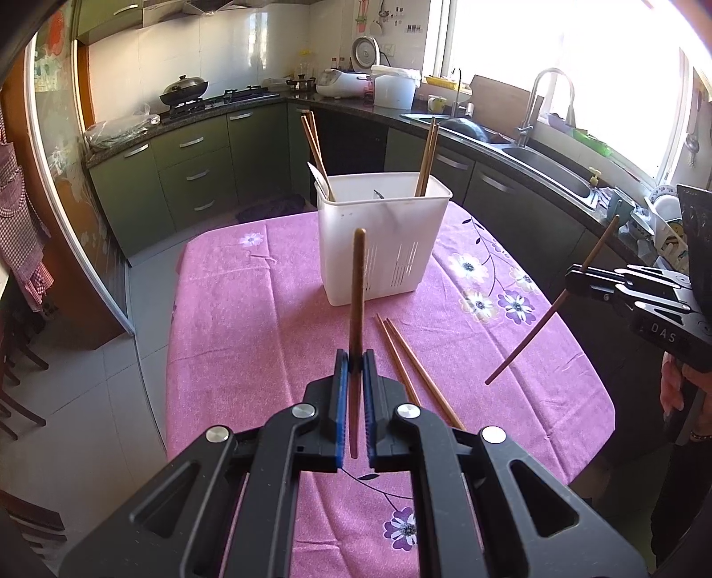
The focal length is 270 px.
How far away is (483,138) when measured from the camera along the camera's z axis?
885mm

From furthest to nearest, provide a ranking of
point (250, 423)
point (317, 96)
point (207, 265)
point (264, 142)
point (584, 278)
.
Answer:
1. point (264, 142)
2. point (317, 96)
3. point (207, 265)
4. point (250, 423)
5. point (584, 278)

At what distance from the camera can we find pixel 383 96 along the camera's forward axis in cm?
105.2

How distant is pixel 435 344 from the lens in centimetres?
32.8

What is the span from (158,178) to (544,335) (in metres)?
1.787

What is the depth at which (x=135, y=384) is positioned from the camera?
882 millimetres

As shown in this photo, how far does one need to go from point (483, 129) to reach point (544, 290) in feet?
2.351

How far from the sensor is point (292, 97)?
1332 millimetres

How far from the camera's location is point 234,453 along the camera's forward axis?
0.064m

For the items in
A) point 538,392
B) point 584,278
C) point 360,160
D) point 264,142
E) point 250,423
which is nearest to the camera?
point 584,278

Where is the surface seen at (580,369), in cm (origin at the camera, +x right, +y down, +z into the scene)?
(34.9, 12.0, 29.9)

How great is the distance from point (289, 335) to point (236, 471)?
0.879 feet

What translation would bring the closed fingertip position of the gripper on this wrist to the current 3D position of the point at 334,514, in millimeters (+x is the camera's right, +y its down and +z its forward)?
(-17, 171, 60)

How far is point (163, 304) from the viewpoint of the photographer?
3.935ft

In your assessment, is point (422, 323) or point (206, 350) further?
point (422, 323)

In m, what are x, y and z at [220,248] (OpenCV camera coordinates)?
(-0.230, -0.074, 0.431)

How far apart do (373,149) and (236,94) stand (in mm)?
1126

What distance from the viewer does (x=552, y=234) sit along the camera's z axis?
62.5 cm

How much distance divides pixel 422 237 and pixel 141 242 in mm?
1767

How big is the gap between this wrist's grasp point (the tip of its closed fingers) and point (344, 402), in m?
0.043

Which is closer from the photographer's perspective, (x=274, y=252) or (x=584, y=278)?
(x=584, y=278)

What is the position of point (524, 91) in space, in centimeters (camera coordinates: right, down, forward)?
(80.2, -93.5, 82.7)

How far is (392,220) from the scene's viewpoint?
0.897 feet

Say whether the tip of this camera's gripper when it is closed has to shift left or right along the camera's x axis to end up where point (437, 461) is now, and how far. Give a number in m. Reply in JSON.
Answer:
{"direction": "right", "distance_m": 0.022}

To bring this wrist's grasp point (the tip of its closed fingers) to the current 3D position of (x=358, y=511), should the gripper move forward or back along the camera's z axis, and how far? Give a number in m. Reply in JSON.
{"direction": "forward", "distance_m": 0.063}

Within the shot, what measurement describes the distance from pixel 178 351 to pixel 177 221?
1.548 meters

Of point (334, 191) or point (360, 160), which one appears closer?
point (334, 191)
